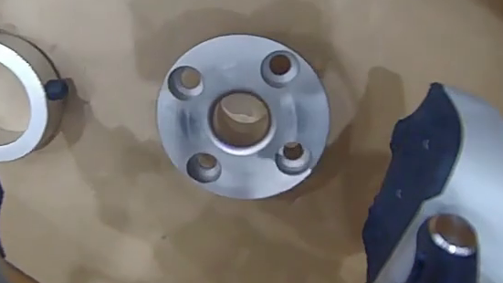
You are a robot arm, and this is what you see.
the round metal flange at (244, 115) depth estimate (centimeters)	15.7
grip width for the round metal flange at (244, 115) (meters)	0.056
